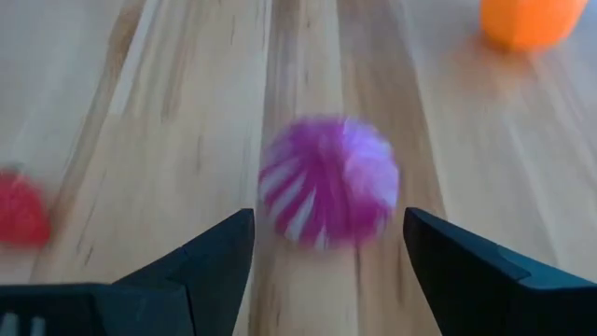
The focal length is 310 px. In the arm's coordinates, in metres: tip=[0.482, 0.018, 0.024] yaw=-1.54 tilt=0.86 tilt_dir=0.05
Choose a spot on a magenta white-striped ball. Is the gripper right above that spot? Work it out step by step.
Magenta white-striped ball: at (328, 182)
Spot straight below the gripper: (334, 225)
Error right in the picture ≈ -0.002 m
Error up in the picture ≈ 0.014 m
Picture right, in the arm's axes = (cos(yaw), sin(yaw)) = (cos(-1.54), sin(-1.54)) = (0.031, -1.000)
Picture up, in the arm's axes = (-sin(yaw), cos(yaw)) = (1.000, 0.031)
Move = error right * picture right + error up * picture up = -0.002 * (0.031, -1.000) + 0.014 * (1.000, 0.031) = (0.014, 0.002) m
New position = tip + move = (0.482, 0.018) + (0.014, 0.002) = (0.496, 0.020) m
Length of the move = sqrt(0.014^2 + 0.002^2) = 0.014 m
Lined up (within 0.02 m)? 0.014 < 0.02, so yes
